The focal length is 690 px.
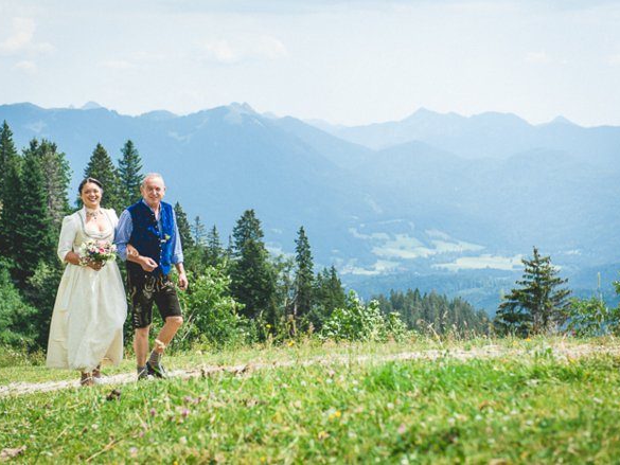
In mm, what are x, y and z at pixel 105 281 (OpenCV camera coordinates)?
(-3139, 748, 10539)

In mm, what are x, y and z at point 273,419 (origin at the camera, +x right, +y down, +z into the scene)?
(-329, 1712, 6282)

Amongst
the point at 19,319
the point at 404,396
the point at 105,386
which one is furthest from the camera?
the point at 19,319

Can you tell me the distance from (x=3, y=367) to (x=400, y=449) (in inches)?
750

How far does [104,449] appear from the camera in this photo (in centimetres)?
647

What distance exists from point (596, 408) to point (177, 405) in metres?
4.06

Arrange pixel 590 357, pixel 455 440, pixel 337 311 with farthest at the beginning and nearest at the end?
pixel 337 311 → pixel 590 357 → pixel 455 440

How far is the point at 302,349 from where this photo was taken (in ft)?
35.9

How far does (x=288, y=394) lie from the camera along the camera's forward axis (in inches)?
270

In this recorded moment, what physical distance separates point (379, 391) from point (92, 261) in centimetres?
551

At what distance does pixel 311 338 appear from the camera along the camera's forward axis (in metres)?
12.9

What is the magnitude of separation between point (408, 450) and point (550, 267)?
68.9 meters

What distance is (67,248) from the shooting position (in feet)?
34.5

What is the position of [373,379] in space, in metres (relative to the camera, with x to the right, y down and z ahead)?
(0.63, 1.46, 6.83)

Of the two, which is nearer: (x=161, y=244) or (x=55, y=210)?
(x=161, y=244)

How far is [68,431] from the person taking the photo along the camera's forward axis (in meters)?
7.24

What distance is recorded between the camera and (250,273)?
76125mm

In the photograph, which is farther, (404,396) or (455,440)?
(404,396)

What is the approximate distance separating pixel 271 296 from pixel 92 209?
65832 millimetres

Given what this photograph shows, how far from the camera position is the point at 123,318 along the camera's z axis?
1057cm

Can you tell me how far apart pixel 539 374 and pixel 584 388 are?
542 mm

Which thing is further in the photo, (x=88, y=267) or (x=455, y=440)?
(x=88, y=267)

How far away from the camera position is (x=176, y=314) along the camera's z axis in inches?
392
